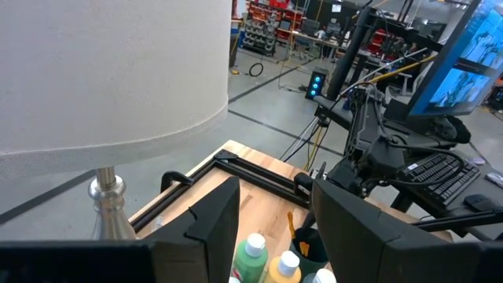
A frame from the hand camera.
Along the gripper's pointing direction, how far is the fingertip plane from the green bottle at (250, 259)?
~203 millimetres.
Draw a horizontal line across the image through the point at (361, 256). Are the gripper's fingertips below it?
No.
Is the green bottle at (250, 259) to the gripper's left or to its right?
Left.
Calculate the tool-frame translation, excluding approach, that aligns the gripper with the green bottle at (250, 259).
Left by 16 millimetres; down by 237 millimetres.
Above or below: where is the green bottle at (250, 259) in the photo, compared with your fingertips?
Below.
